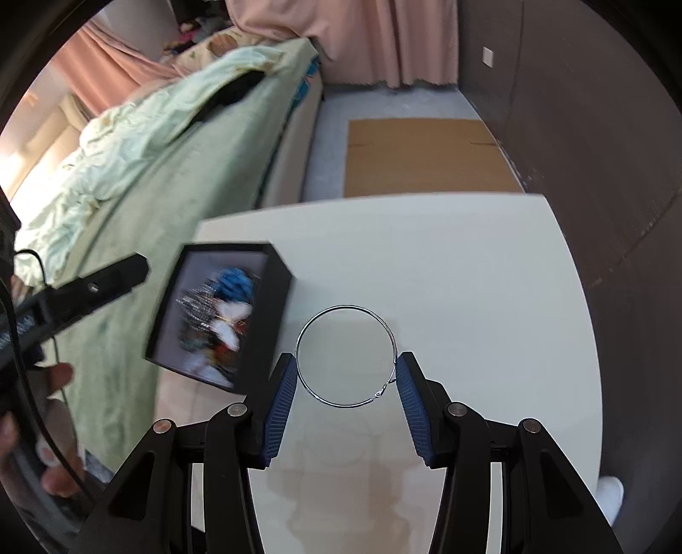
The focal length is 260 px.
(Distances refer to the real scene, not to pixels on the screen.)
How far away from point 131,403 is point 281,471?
0.709 ft

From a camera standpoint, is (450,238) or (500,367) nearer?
(500,367)

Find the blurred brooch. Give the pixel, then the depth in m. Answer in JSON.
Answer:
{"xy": [226, 324], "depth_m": 0.206}

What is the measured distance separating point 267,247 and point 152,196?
1.323ft

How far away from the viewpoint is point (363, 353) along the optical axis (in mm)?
208

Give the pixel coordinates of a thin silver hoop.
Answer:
(346, 310)

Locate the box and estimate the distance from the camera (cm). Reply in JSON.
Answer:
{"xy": [275, 307], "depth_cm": 22.3}

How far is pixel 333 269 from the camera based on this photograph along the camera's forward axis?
245 mm

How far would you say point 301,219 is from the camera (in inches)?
10.97

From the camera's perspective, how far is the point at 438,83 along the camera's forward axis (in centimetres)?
108.7

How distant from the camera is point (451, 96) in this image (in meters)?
1.103

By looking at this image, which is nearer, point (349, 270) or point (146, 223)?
point (349, 270)

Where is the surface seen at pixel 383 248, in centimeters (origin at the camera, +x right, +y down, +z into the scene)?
(3.7, -4.2, 24.5)

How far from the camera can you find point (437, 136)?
0.946 m

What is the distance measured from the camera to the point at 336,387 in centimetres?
20.1

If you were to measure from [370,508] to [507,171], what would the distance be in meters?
1.102

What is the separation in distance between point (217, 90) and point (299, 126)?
344 millimetres

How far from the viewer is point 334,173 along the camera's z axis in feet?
3.082

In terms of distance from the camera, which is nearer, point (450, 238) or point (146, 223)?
point (450, 238)

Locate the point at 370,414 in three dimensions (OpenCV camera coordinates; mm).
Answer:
(20, 93, 187)
